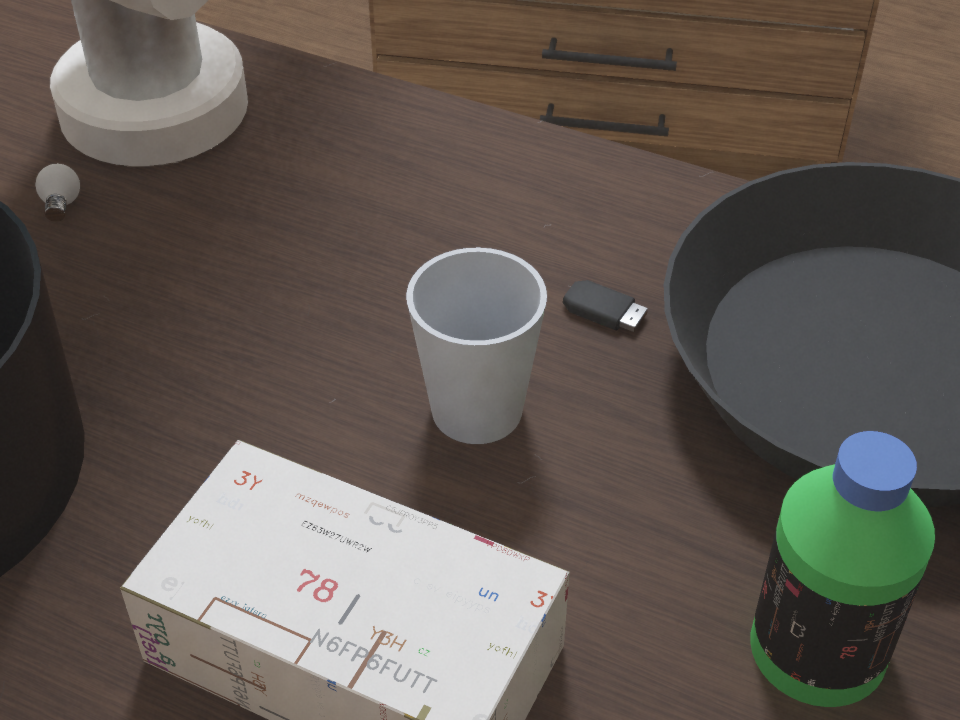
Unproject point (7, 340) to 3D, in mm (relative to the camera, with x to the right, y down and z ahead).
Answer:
(-257, -11, 779)

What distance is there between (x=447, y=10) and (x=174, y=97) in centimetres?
88.0

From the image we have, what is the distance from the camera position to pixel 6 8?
1.016 metres

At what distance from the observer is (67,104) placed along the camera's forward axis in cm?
88.1

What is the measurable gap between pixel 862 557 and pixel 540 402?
0.234 metres

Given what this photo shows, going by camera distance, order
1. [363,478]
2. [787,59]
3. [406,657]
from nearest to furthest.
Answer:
[406,657], [363,478], [787,59]

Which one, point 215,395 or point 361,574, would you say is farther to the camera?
point 215,395

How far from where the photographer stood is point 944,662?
2.129 feet

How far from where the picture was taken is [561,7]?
1689mm

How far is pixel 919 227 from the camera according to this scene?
82.6 centimetres

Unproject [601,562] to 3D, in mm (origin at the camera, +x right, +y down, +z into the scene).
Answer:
(58, 97, 687)

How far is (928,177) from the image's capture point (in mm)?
818

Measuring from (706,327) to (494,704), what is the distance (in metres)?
0.294

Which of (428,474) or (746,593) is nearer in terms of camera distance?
(746,593)

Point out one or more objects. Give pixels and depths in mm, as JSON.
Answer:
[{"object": "plug", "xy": [604, 306], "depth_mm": 795}, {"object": "bulb", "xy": [57, 189], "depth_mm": 848}]

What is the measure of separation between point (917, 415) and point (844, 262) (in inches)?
4.68

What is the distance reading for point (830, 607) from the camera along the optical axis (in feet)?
1.907

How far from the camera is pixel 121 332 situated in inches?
31.26
